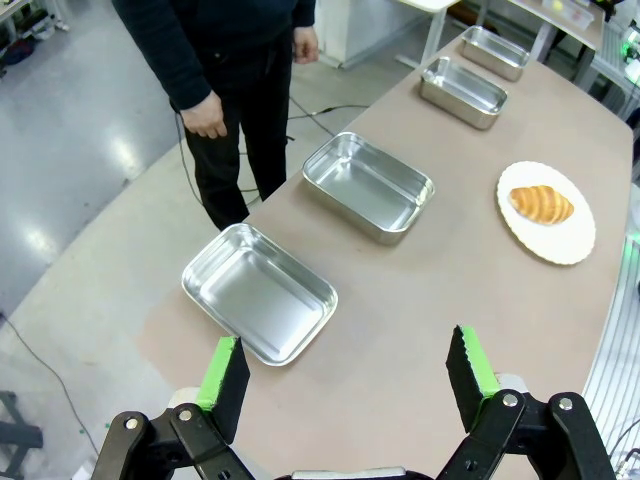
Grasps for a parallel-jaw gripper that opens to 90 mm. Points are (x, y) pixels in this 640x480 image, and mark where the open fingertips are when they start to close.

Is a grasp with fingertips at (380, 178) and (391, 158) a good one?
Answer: Yes

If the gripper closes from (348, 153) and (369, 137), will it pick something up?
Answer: No

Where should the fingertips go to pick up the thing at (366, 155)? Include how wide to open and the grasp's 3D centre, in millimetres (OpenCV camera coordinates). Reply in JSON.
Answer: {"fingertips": [[399, 217], [421, 234]], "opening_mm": 44, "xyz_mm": [138, -30, 543]}

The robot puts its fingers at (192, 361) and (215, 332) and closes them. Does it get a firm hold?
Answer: No

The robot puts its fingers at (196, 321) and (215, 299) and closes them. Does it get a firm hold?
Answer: Yes

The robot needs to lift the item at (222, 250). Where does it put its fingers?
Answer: [[276, 278], [299, 252]]

